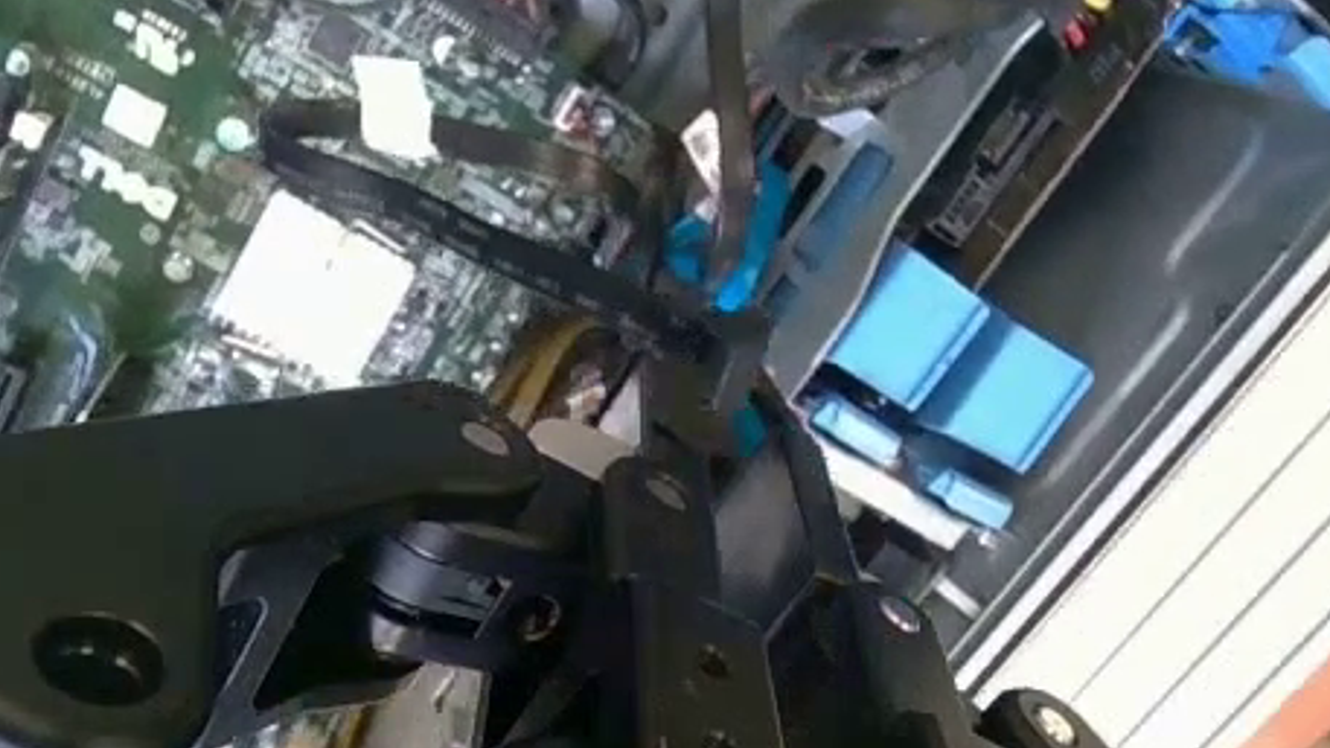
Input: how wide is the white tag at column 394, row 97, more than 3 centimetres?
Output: Nope
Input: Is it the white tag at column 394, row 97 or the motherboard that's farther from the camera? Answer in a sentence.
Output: The motherboard, it's more distant.
